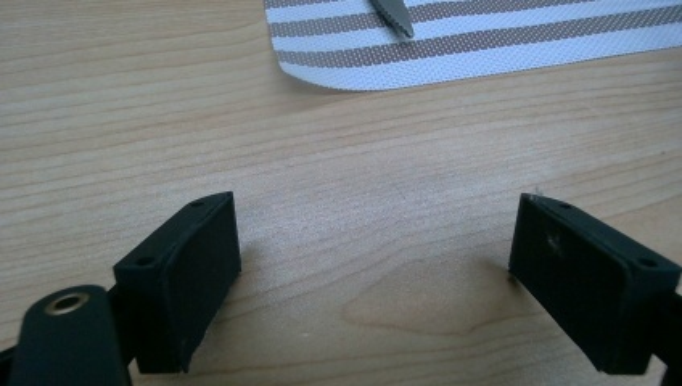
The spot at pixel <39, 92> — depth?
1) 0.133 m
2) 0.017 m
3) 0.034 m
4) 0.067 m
1
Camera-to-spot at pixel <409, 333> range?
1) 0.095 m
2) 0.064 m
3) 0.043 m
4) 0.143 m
1
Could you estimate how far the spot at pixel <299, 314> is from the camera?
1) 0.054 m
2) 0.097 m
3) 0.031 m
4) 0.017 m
2
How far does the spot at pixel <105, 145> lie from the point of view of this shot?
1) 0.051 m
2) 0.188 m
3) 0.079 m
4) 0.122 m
4
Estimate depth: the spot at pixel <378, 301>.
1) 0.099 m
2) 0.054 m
1
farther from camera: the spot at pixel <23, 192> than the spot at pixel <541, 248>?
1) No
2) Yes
2
